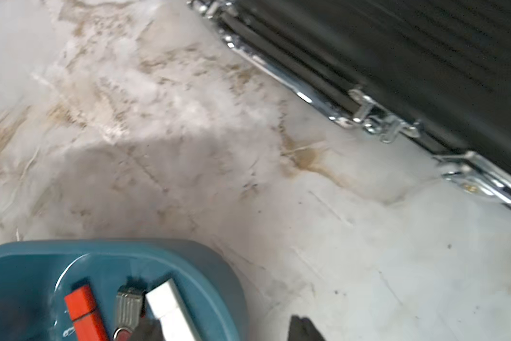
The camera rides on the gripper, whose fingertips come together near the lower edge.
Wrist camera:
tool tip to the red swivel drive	160 mm
